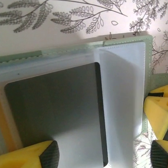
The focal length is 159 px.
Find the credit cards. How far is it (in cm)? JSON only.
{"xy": [55, 113], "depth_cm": 9.9}
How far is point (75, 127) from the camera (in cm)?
11.3
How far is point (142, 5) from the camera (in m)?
0.134
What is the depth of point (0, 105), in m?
0.082
